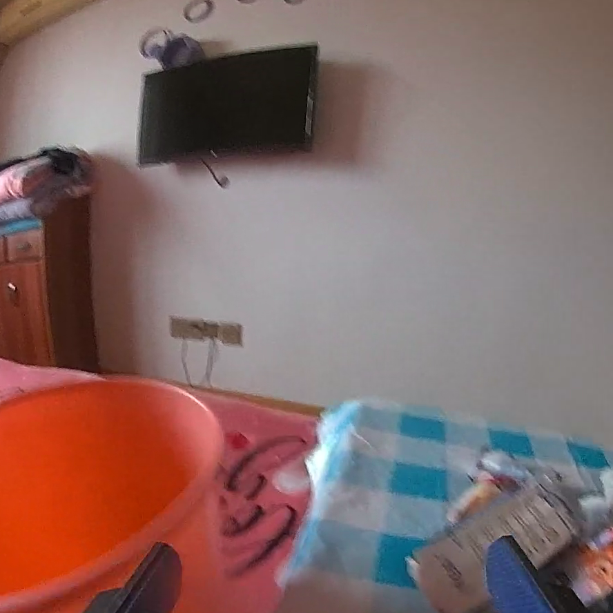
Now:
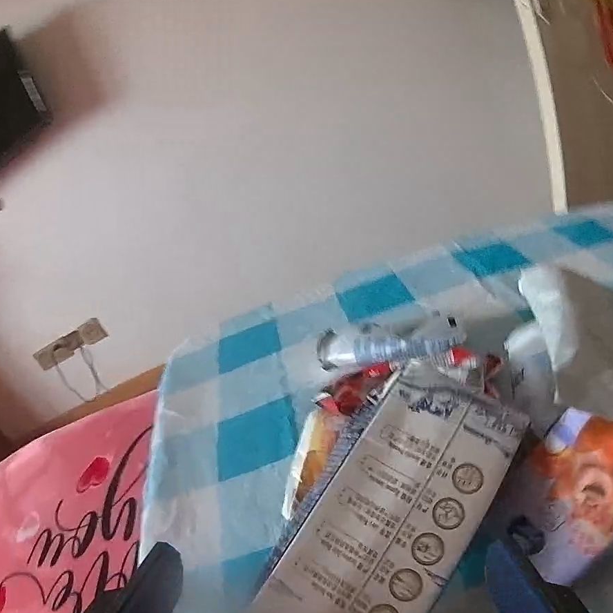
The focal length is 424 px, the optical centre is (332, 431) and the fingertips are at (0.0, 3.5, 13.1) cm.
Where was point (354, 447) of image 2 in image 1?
[508, 500]
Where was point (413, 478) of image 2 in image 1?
[530, 523]
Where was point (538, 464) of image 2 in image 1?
[579, 550]
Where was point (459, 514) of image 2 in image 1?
[543, 548]
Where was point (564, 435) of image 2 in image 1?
[596, 542]
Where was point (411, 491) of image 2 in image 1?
[528, 528]
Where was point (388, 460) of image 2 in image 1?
[522, 511]
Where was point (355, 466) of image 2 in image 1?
[507, 507]
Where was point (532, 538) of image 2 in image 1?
[564, 581]
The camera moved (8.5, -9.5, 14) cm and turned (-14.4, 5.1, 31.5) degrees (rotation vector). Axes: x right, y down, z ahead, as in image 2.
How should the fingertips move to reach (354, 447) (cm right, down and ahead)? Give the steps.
Same point in image 1: (508, 500)
Lens distortion: significant, but it mostly cancels in the depth
Corrected for the turn = (508, 500) rotated by (14.4, -5.1, -31.5) degrees = (451, 307)
Parallax in y = 307 - 447 = -140 px
Pixels from centre = 307 - 431 = -124 px
Depth = (focal length × move down - pixels from centre × move ahead) / parallax = (424 × (-9.5) - (-124) × 14) / (-140) = (-4028 - (-1736)) / (-140) = -2292 / (-140) = 16.4 cm
Right of the camera = (x - centre x) × depth / focal length = (354 - 332) × 16.4 / 424 = 0.9 cm
Down from the camera = (y - centre y) × depth / focal length = (447 - 431) × 16.4 / 424 = 0.6 cm
From the fingertips = (right, down, depth) - fingertips = (0.9, 0.6, 16.4) - (0.0, 3.5, 13.1) = (0.9, -2.9, 3.3) cm
Would the fingertips close on that exact spot? no
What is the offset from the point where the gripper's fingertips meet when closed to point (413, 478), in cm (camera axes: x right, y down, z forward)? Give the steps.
Same point in image 1: (530, 523)
Lens distortion: significant, but it mostly cancels in the depth
Corrected for the turn = (530, 523) rotated by (14.4, -5.1, -31.5) degrees = (479, 316)
Parallax in y = 316 - 478 = -162 px
Pixels from centre = 316 - 431 = -115 px
Depth = (focal length × move down - pixels from centre × move ahead) / parallax = (424 × (-9.5) - (-115) × 14) / (-162) = (-4028 - (-1610)) / (-162) = -2418 / (-162) = 14.9 cm
Right of the camera = (x - centre x) × depth / focal length = (413 - 332) × 14.9 / 424 = 2.8 cm
Down from the camera = (y - centre y) × depth / focal length = (478 - 431) × 14.9 / 424 = 1.7 cm
From the fingertips = (right, down, depth) - fingertips = (2.8, 1.7, 14.9) - (0.0, 3.5, 13.1) = (2.8, -1.8, 1.8) cm
Would the fingertips close on that exact spot? no
